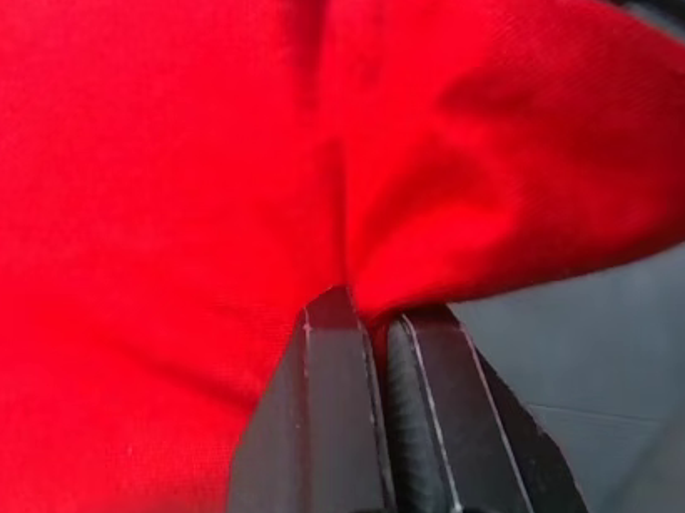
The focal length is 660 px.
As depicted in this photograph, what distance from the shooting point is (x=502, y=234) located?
0.247ft

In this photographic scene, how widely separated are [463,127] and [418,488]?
40mm

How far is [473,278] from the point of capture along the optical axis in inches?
3.01

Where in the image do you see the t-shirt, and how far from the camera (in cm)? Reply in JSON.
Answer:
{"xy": [60, 223], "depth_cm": 11.2}

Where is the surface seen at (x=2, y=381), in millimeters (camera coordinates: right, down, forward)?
(-54, 20, 101)

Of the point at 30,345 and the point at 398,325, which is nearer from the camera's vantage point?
the point at 398,325

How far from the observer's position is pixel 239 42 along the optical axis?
0.111 m

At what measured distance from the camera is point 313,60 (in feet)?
0.356

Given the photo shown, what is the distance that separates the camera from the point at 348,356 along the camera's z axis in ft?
0.237

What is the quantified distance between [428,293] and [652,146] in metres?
0.028

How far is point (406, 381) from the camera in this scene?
7.3 cm

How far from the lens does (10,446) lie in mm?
94

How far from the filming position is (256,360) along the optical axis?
0.096 meters

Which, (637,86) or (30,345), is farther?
(30,345)

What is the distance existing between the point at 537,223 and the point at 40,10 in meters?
0.106

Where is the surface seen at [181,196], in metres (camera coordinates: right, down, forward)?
(-0.027, -0.010, 0.109)
